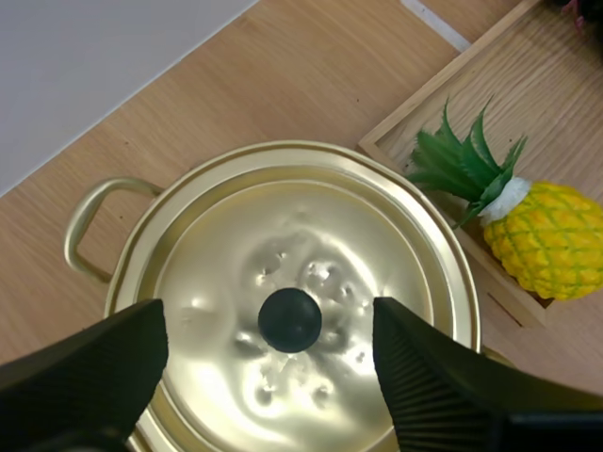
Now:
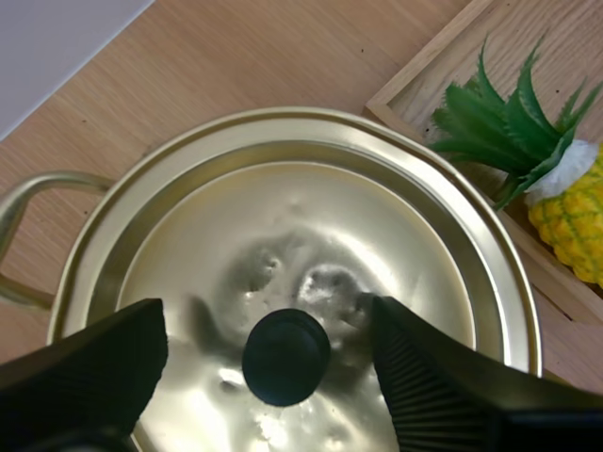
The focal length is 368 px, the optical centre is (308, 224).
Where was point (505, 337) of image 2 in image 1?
[454, 319]
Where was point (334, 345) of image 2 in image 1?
[325, 317]
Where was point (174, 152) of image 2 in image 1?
[212, 169]
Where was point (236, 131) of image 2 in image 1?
[259, 156]
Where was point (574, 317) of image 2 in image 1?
[522, 323]
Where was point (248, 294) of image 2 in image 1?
[263, 275]
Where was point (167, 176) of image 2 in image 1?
[205, 186]
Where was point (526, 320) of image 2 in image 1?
[470, 307]
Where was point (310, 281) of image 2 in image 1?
[309, 269]
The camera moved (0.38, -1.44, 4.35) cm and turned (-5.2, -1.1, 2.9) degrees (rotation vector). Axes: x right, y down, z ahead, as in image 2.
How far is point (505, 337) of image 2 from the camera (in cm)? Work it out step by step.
Match in image 1: (454, 319)
Lens distortion: small
Corrected for the turn = (454, 319) rotated by (5.2, 1.1, -2.9) degrees = (463, 277)
Shift in y = 277 − 337 = -60 px
Pixels from centre = 277 − 224 = 53 px
Depth = (focal length × move down − pixels from centre × move ahead) / shift = (368 × (-1.44) − 53 × 4.35) / (-60) = (-529.92 − 230.55) / (-60) = -760.47 / (-60) = 12.7 cm
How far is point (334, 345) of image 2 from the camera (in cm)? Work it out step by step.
Match in image 1: (325, 317)
Lens distortion: small
Corrected for the turn = (325, 317) rotated by (5.2, 1.1, -2.9) degrees = (335, 281)
Shift in y = 281 − 345 = -64 px
Pixels from centre = 281 − 224 = 57 px
Depth = (focal length × move down − pixels from centre × move ahead) / shift = (368 × (-1.44) − 57 × 4.35) / (-64) = (-529.92 − 247.95) / (-64) = -777.87 / (-64) = 12.2 cm
